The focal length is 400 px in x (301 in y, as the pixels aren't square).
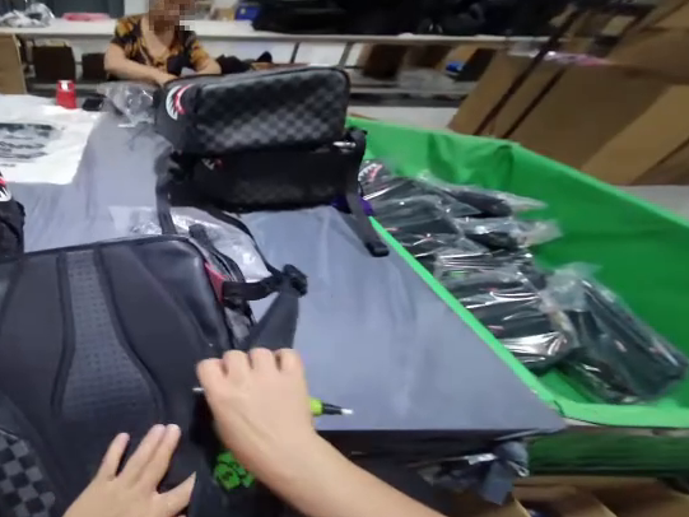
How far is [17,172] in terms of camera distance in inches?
31.48

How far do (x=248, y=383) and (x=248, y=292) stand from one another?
15.8cm

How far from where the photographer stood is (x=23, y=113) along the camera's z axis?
112.2 centimetres

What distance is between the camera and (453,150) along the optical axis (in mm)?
2420

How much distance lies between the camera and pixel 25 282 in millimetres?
362

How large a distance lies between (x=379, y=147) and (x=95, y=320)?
7.188 ft

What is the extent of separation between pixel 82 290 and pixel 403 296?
0.535 m

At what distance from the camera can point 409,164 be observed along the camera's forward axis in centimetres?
234.8

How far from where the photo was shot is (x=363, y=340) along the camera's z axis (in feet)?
2.151

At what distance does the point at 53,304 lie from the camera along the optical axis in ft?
1.202

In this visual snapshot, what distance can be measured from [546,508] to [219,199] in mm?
1183

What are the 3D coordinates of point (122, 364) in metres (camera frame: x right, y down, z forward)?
(-0.215, 0.152, 0.378)

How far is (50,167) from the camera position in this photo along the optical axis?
2.863 feet

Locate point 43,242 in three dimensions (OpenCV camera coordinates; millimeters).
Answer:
(-531, -48, 623)

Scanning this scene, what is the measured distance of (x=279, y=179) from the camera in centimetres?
90.7

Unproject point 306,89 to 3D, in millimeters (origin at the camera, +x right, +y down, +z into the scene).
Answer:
(-62, -379, 752)
